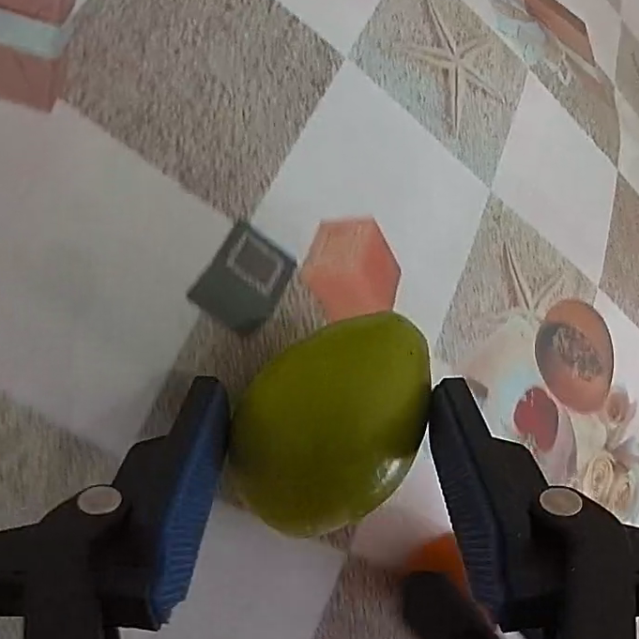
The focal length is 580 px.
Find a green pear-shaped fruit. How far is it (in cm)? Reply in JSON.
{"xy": [325, 432], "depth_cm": 9.8}
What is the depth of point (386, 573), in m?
0.141
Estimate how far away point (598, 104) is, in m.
0.237
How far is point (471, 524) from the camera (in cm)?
8.1
